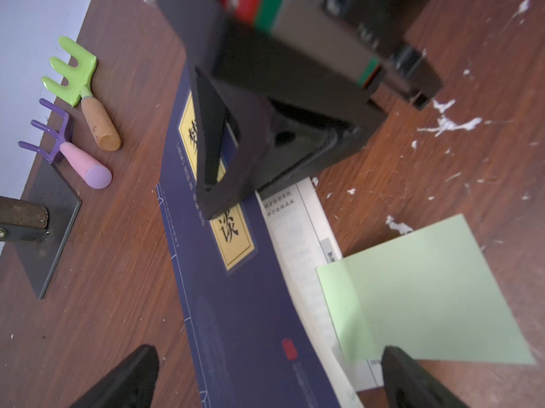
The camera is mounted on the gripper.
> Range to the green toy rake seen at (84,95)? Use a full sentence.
Seen from the camera, the green toy rake seen at (84,95) lies at a depth of 30.6 centimetres.
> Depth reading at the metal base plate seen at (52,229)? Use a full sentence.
The metal base plate seen at (52,229) appears at a camera distance of 31.6 centimetres.
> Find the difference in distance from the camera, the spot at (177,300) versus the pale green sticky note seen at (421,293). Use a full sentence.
With the pale green sticky note seen at (421,293) set to zero depth, the spot at (177,300) sits at 7.7 centimetres.
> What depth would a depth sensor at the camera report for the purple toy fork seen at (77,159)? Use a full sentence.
The camera is separated from the purple toy fork seen at (77,159) by 26.4 centimetres.
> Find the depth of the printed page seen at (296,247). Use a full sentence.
The printed page seen at (296,247) sits 15.2 centimetres from the camera.
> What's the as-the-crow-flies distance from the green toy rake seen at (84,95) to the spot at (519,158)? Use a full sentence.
The estimated distance from the spot at (519,158) to the green toy rake seen at (84,95) is 43.1 centimetres.
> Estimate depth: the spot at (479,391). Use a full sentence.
The camera is separated from the spot at (479,391) by 10.3 centimetres.
